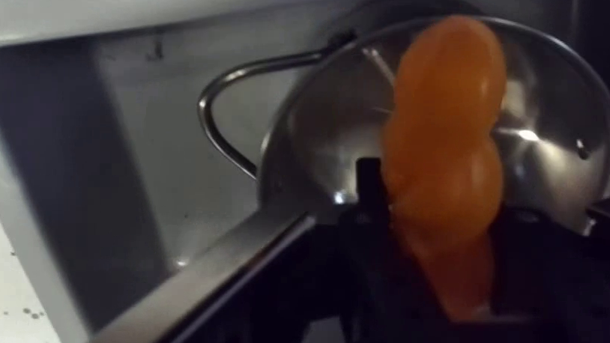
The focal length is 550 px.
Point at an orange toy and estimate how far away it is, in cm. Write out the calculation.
Location: (442, 171)
Endpoints: (381, 165), (501, 168)
Size in the image = √((501 - 381)² + (168 - 165)²) = 120 px
Actual size ≈ 2.7 cm
Depth = focal length · actual size / size in the image = 550 · 2.7 / 120 = 12.4 cm
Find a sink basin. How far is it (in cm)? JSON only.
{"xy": [76, 67], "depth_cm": 23.3}
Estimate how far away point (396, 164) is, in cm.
12.5
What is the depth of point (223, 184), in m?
0.272
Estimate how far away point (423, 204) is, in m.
0.120
